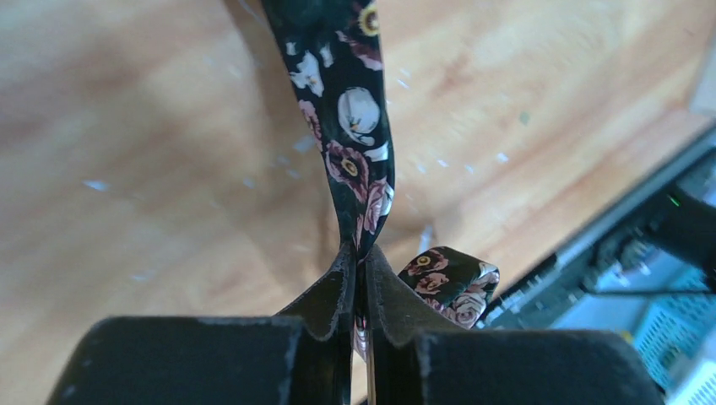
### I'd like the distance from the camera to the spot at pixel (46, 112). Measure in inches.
Roughly 3.9 inches.

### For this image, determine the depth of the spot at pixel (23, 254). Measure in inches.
Roughly 4.5 inches.

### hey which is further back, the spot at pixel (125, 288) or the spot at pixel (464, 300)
The spot at pixel (464, 300).

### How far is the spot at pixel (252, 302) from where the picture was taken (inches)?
Roughly 6.7 inches.

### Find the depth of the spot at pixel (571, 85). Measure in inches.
Roughly 8.4 inches.

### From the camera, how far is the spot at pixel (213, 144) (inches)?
Roughly 5.0 inches.

